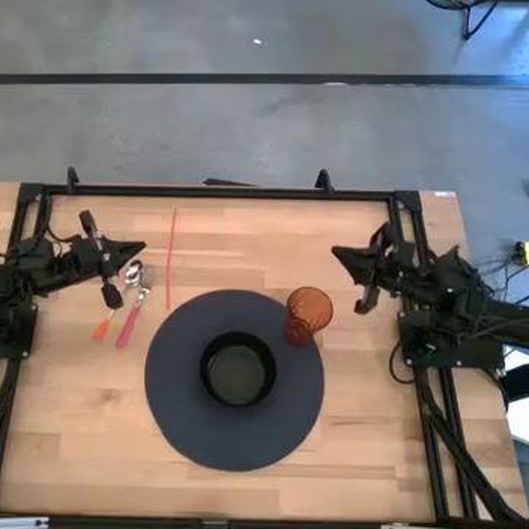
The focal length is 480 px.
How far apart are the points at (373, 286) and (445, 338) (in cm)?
22.2
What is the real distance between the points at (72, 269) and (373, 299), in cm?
52.3
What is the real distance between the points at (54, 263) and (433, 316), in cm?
72.0
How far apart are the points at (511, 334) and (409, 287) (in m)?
0.215
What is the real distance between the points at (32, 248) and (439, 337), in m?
0.764
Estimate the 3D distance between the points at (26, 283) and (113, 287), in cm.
14.8
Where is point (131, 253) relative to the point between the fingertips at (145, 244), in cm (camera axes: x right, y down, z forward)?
-2.3, 1.7, -1.5
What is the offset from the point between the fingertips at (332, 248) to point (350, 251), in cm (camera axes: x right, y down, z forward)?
3.1, 0.6, -0.9
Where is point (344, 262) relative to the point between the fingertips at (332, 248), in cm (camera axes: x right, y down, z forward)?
2.2, 2.5, -0.2
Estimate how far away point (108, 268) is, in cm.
86.0
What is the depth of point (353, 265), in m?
0.878
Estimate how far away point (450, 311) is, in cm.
83.6
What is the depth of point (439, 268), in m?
0.789
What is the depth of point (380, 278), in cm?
85.9
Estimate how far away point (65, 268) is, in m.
0.847
